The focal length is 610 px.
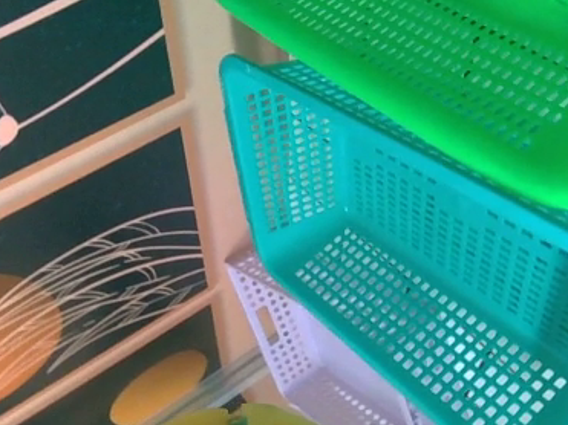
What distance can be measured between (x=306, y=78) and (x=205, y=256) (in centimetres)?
39.7

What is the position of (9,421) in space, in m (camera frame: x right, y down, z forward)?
(-0.357, 0.273, 0.752)

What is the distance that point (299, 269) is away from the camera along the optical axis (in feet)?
2.079

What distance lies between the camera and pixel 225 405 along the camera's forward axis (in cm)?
105.0

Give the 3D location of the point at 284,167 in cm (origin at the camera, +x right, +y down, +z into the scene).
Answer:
(-0.1, -4.4, 59.0)

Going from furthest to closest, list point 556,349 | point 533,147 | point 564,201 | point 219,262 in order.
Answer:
point 219,262 → point 556,349 → point 533,147 → point 564,201

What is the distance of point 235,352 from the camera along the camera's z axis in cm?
105.4

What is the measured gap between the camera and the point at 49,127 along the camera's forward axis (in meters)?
0.522

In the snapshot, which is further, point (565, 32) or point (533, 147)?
point (565, 32)

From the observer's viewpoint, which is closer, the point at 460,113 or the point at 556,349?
the point at 460,113

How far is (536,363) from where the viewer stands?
51.1 cm

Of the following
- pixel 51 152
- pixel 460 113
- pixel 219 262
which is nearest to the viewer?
pixel 460 113

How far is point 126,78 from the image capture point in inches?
21.52

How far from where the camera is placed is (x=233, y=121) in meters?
0.532

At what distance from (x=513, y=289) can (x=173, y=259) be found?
0.416m

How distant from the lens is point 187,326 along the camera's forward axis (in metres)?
0.893

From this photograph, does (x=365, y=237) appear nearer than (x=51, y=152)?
No

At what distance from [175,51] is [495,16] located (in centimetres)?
29.5

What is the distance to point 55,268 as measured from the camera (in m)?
0.637

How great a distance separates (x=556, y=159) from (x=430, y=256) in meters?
0.277

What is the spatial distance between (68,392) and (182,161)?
0.376 m

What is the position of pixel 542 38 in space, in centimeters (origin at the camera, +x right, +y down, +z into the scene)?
(14.8, -10.0, 36.3)

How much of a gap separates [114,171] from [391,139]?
1.101 ft
